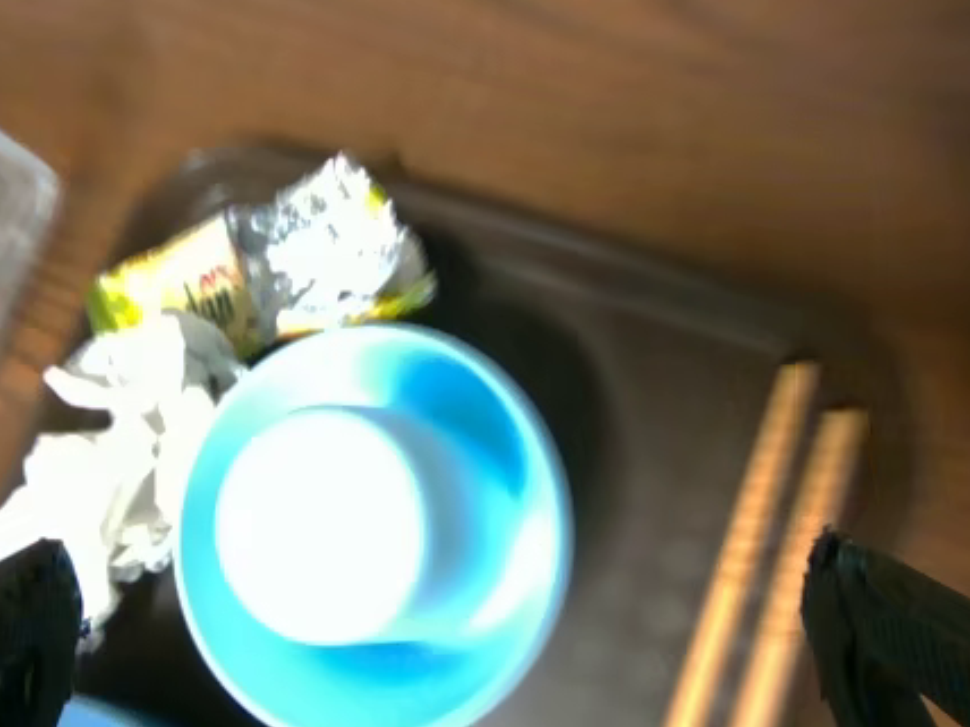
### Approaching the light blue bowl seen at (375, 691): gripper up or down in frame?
Down

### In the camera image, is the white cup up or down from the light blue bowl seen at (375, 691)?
Up

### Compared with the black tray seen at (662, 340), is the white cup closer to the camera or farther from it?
Closer

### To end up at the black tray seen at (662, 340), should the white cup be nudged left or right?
Right

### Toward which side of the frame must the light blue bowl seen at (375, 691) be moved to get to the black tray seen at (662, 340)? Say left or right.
Right

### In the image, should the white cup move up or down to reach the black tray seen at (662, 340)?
Up

